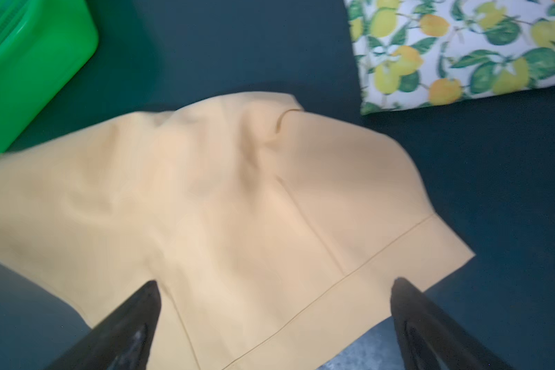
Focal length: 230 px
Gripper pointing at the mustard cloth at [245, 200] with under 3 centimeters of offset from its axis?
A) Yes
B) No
B
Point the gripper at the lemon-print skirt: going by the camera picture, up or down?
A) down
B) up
B
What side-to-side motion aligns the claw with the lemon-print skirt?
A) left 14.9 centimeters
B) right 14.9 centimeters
B
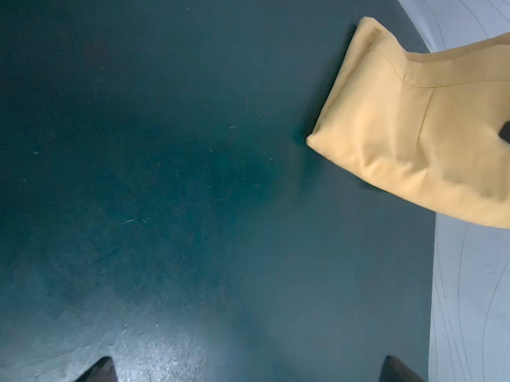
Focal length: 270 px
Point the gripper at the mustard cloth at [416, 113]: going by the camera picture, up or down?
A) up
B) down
A
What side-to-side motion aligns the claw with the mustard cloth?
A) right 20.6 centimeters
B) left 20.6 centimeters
A
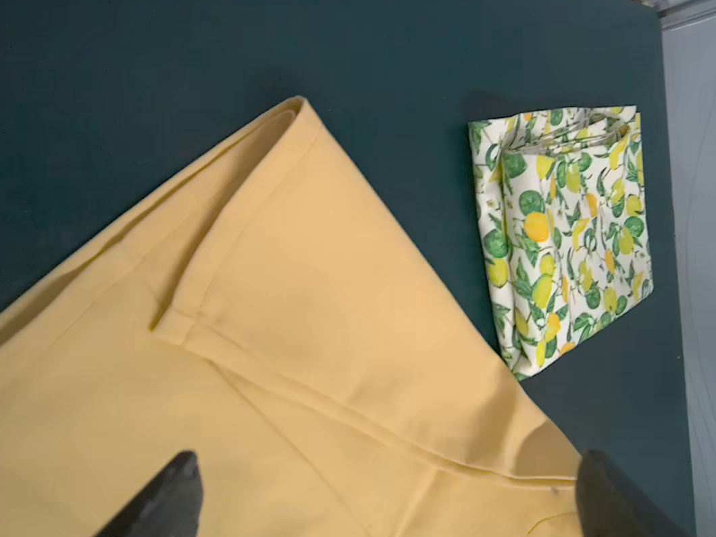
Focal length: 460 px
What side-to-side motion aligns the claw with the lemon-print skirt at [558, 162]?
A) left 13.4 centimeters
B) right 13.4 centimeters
B
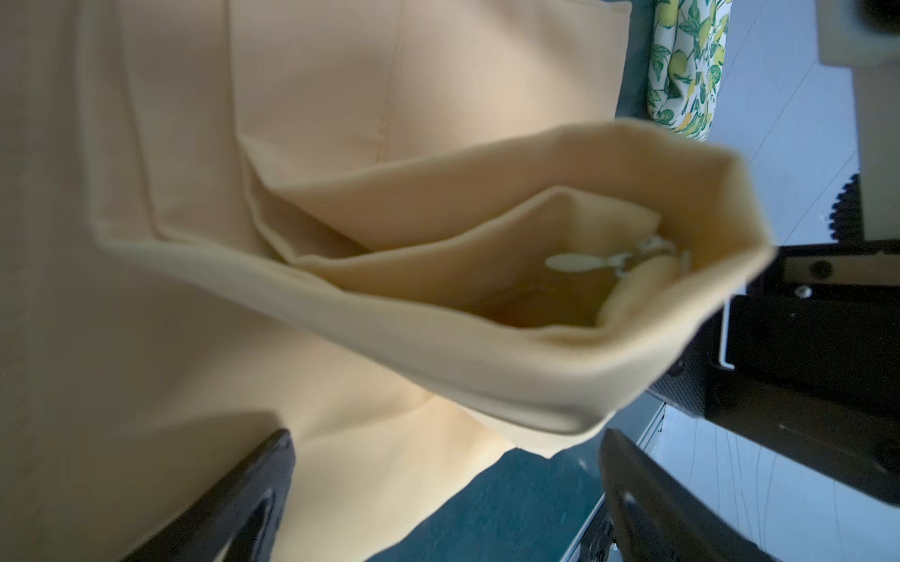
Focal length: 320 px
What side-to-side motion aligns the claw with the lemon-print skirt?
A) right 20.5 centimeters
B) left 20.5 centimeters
A
